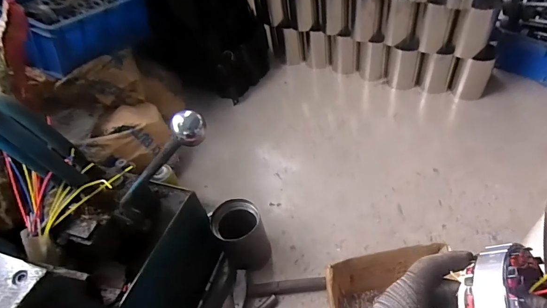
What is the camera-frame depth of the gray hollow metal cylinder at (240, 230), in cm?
89.9
